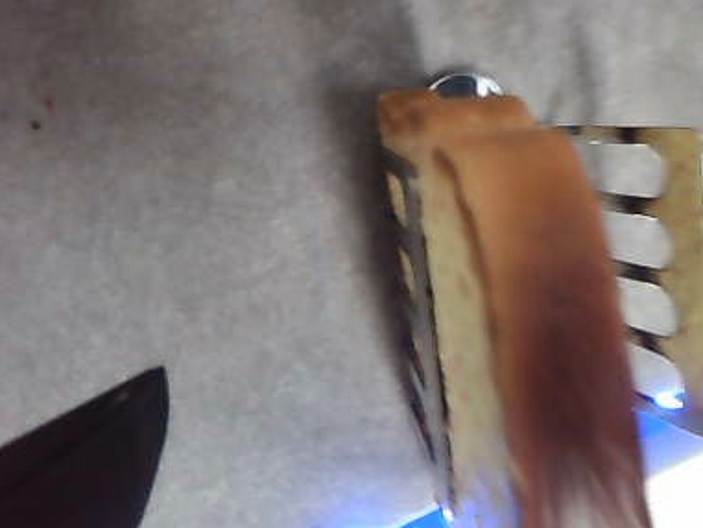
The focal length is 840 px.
With depth held fixed, what translation aligns the gripper with the slice seen at <532, 388>? 1.0 cm to the right and 1.7 cm up
Determine the lateral and vertical displacement of the end effector required to align it with the dark brown crust seen at <539, 331> in the tool frame. 1.1 cm to the right and 2.3 cm up
left or right to line up w/ the rack seen at <665, 263>? Right
What is the forward (approach-axis) distance from the jaw tips to the rack seen at <665, 263>? 9.7 cm
